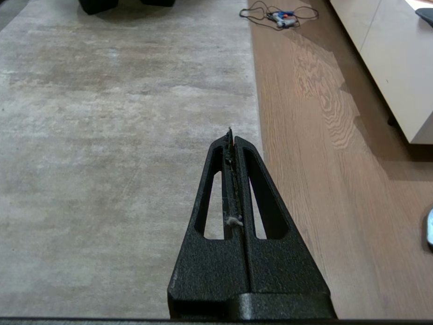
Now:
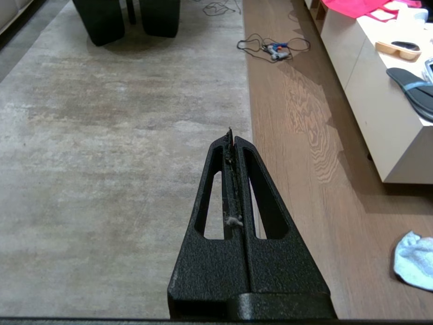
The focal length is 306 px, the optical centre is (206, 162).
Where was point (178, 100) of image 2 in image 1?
[175, 66]
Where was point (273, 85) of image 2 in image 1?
[280, 52]
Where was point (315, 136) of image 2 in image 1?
[327, 101]
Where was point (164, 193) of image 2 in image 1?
[158, 159]
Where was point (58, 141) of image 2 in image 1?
[41, 107]
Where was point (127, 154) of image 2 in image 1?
[117, 119]
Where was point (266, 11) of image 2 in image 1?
out of view
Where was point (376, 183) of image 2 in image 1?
[399, 149]
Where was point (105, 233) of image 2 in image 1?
[90, 201]
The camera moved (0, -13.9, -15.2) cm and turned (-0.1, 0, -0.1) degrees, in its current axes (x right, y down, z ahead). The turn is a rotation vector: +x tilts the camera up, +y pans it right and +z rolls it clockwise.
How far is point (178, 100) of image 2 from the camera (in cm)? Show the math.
Same point in image 1: (175, 66)
Lens distortion: small
Corrected for the turn = (175, 66) rotated by (0.1, 0, 0.1) degrees = (175, 65)
Disparity in y = 65 - 100 = -35 px
Pixels from centre = 65 - 162 = -97 px
Depth = (focal length × move down - pixels from centre × move ahead) / disparity = (306 × (-13.9) - (-97) × (-15.2)) / (-35) = (-4253.4 - 1474.4) / (-35) = -5727.8 / (-35) = 163.7 cm
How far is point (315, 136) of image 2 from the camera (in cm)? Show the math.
Same point in image 1: (327, 101)
Lens distortion: small
Corrected for the turn = (327, 101) rotated by (0.1, 0, 0.1) degrees = (327, 101)
Disparity in y = 101 - 136 = -35 px
Pixels from centre = 101 - 162 = -61 px
Depth = (focal length × move down - pixels from centre × move ahead) / disparity = (306 × (-13.9) - (-61) × (-15.2)) / (-35) = (-4253.4 - 927.2) / (-35) = -5180.6 / (-35) = 148.0 cm
